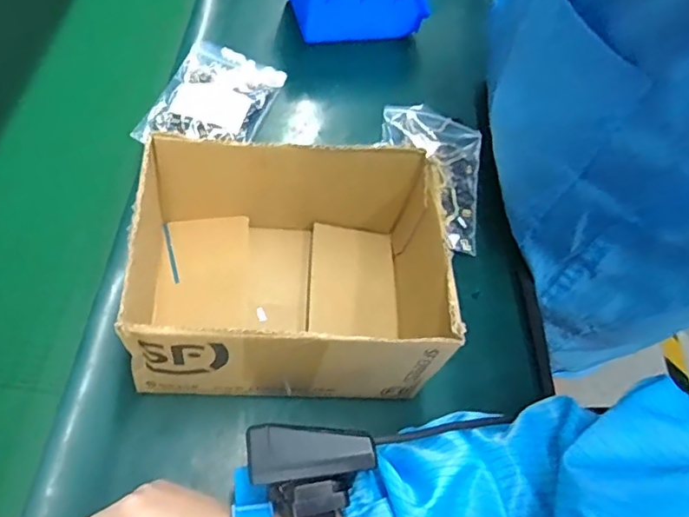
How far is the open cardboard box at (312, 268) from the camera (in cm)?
38.6
